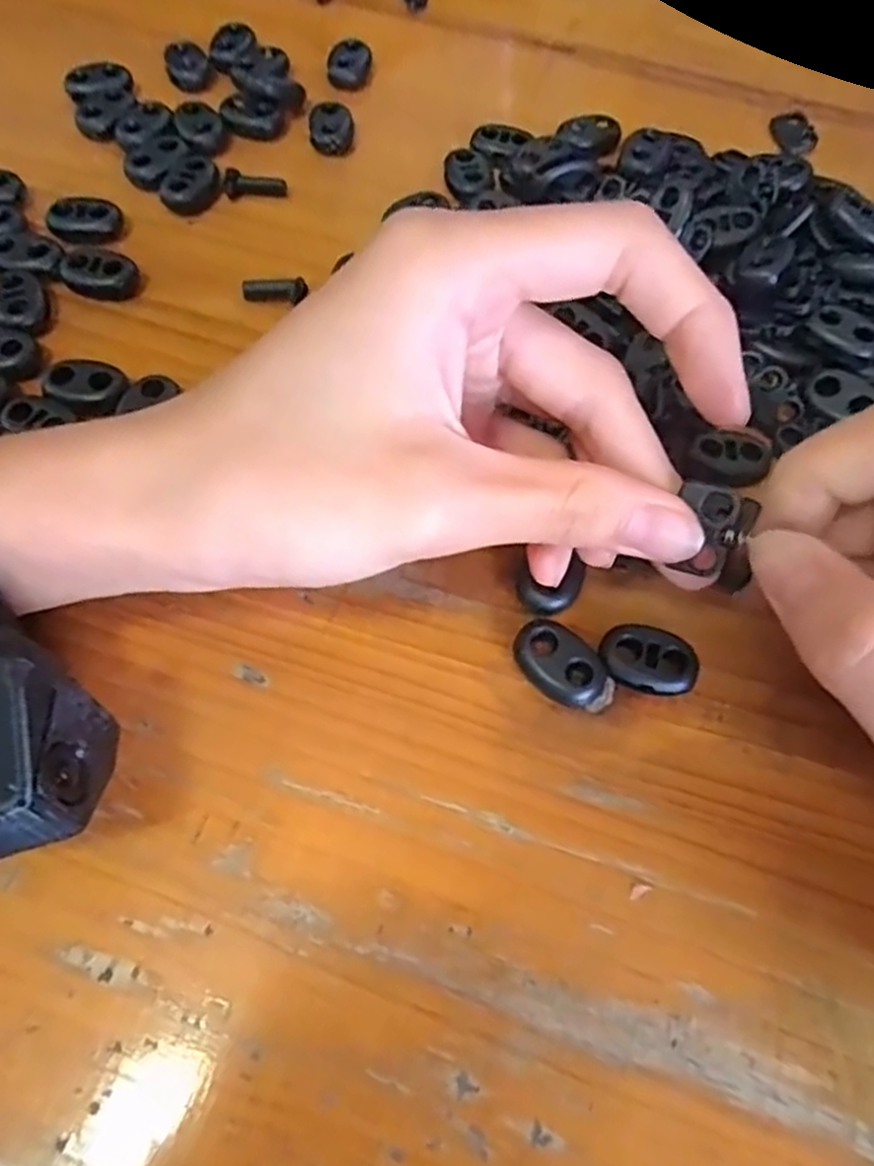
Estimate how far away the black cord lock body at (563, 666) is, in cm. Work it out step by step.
Endpoints: (520, 629), (606, 707)
Real span ~ 2.7 cm
Span in the image = sqrt((606 - 520)**2 + (707 - 629)**2) = 116 px
Focal length ~ 760 px
Distance from the camera = focal length * real span / span in the image = 760 * 2.7 / 116 = 17.7 cm
